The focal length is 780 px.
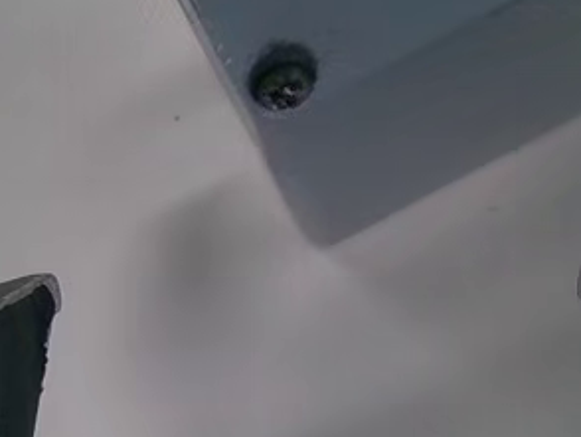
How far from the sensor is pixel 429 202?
0.134 meters

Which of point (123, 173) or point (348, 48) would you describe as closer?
point (348, 48)

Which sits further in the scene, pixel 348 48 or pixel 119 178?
pixel 119 178

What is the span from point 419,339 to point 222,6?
0.228ft

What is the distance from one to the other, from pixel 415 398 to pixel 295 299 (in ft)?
0.085

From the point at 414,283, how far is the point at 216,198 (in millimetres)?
38

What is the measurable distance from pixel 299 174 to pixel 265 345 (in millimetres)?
44

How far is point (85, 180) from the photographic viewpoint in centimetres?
14.3

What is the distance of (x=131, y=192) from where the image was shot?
0.141 meters

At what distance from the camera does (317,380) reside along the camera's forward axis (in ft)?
0.415

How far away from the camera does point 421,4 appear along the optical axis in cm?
7.7

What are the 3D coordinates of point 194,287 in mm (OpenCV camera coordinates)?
(-17, 12, 134)

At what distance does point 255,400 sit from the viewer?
12.6cm

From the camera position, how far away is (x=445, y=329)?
12.6cm

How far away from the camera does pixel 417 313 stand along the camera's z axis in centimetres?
12.8

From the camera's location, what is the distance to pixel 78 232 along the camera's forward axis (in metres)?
0.140

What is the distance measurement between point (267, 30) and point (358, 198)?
0.046 metres

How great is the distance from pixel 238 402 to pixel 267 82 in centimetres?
6.6

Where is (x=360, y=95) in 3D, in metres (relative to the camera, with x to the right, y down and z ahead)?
(0.007, -0.013, 0.080)

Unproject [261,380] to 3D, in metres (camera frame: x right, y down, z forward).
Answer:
(-0.005, 0.027, 0.127)
